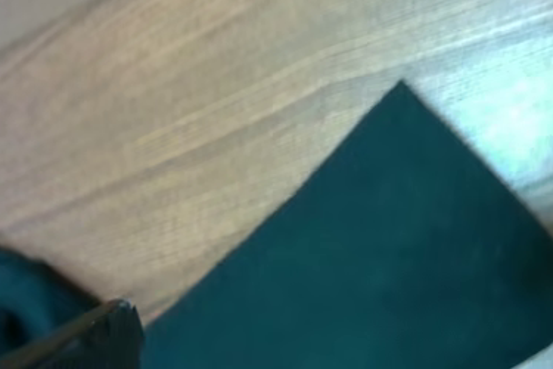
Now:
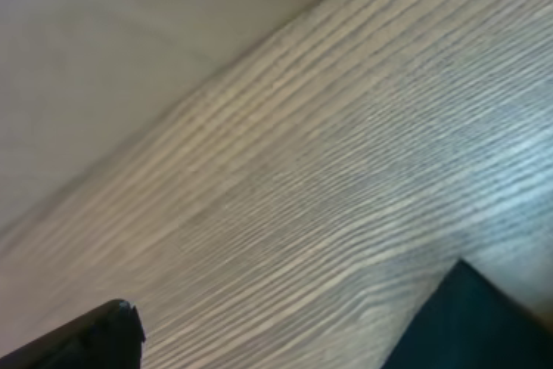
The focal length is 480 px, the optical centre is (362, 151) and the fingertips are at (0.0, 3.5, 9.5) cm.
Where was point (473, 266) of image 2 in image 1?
[410, 90]
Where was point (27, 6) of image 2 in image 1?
out of view
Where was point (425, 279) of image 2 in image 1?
[375, 94]
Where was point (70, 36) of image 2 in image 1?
out of view
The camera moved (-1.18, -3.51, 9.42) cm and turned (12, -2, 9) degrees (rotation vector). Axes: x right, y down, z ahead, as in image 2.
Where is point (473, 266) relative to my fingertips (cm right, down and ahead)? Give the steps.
Same point in image 1: (410, 90)
Lens distortion: small
Without the rotation = (410, 90) rotated by (-12, 2, -9) degrees = (424, 182)
Parallax in y = 182 - 266 = -84 px
Pixels from centre = 182 - 151 = 31 px
Depth = (focal length * move down - pixels from centre * move ahead) / parallax = (480 * (-3.51) - 31 * 9.42) / (-84) = (-1684.8 - 292.02) / (-84) = -1976.82 / (-84) = 23.5 cm
Right of the camera = (x - centre x) * depth / focal length = (473 - 362) * 23.5 / 480 = 5.4 cm
Down from the camera = (y - centre y) * depth / focal length = (266 - 151) * 23.5 / 480 = 5.6 cm
Offset = (right, down, depth) - fingertips = (5.4, 5.6, 23.5) - (0.0, 3.5, 9.5) = (5.4, 2.1, 14.0) cm
Would the fingertips close on that exact spot? no
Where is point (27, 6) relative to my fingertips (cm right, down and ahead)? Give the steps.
Same point in image 1: out of view, so can't triangulate
Depth by eye ~ 20.8 cm
Right of the camera ~ -14.7 cm
Down from the camera ~ -6.4 cm
Offset = (right, down, depth) - fingertips = (-14.7, -6.4, 20.8) - (0.0, 3.5, 9.5) = (-14.7, -9.9, 11.3) cm
Would the fingertips close on that exact spot? no
